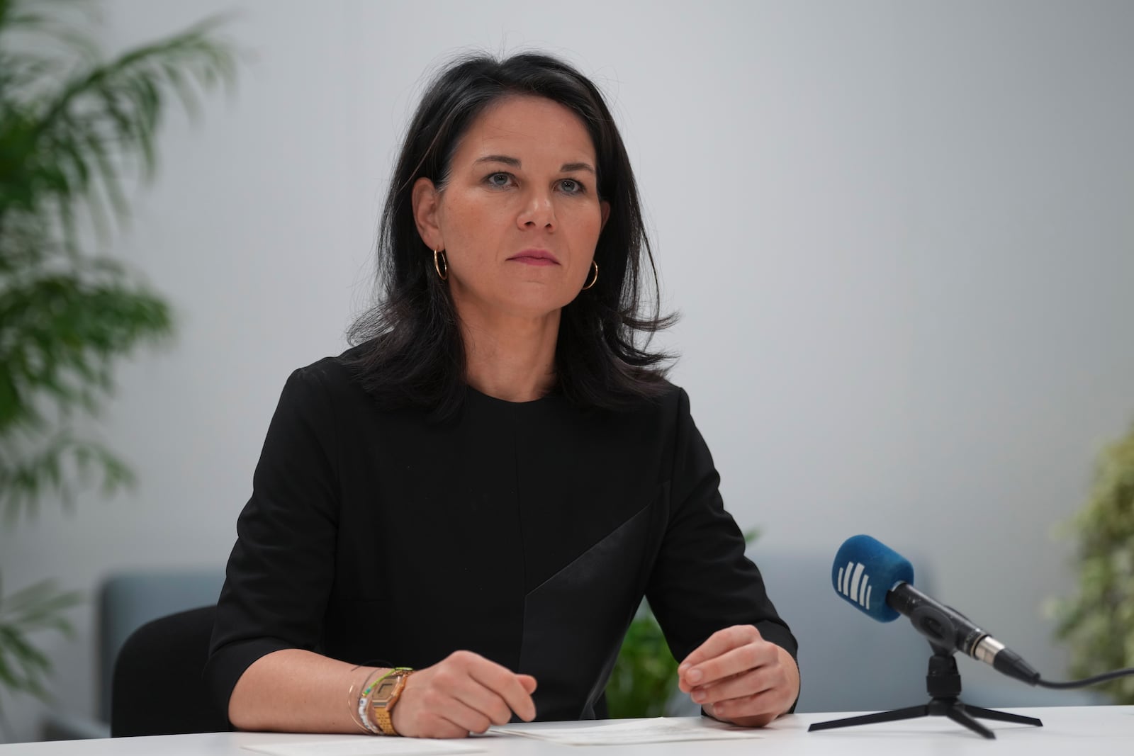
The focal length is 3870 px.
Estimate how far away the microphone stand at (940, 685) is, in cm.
315.4
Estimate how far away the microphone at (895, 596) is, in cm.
317.0
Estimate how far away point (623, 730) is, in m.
3.151
